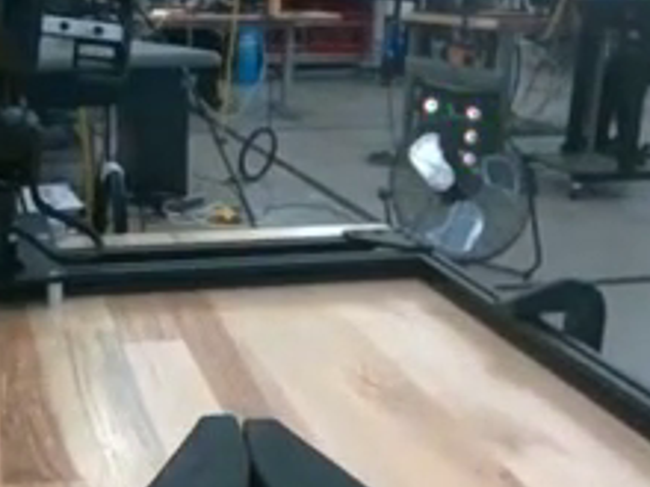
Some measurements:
The spot at (642, 364) vs the spot at (296, 19), which is nearer the lens? Answer: The spot at (642, 364).
what depth is the spot at (506, 1) at
Round it. Answer: About 16 feet.
I'm wondering how far the spot at (627, 252) is from the spot at (483, 140). Round it. Answer: About 2 feet.
Compute the depth of the spot at (627, 252) in camera coordinates. Round it. Answer: About 13 feet.
Nearer to camera: the spot at (426, 128), or the spot at (302, 134)? Answer: The spot at (426, 128).
